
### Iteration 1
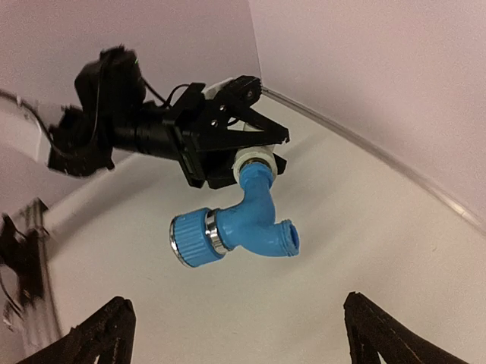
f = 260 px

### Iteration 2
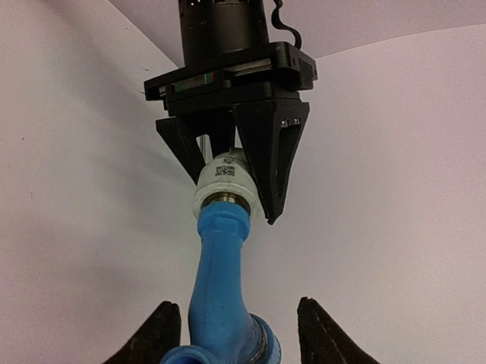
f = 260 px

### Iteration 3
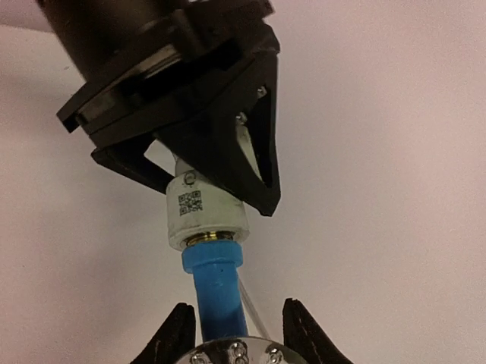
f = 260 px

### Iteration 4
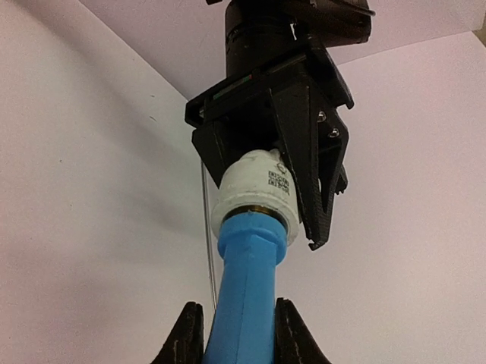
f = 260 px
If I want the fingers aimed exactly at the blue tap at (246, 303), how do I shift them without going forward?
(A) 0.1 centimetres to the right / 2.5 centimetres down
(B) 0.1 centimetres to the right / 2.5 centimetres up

(B)

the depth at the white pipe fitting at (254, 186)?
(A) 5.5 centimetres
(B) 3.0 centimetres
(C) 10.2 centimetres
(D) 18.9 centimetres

(C)

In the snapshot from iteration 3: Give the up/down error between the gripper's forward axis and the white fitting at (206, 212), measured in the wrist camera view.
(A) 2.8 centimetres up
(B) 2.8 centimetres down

(A)

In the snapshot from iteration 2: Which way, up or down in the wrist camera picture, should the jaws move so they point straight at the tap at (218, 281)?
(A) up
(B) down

(A)

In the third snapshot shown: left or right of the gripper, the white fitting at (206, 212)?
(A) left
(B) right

(A)

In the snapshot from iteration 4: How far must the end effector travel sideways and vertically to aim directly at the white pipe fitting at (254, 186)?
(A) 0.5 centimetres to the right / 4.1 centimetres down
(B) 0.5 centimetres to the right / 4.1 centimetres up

(B)

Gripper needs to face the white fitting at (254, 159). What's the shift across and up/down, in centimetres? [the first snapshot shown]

1.2 centimetres to the right / 0.8 centimetres up

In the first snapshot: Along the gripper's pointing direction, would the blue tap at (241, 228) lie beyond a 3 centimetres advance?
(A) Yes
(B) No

(A)

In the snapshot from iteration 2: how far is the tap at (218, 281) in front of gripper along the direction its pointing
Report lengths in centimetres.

0.5 centimetres

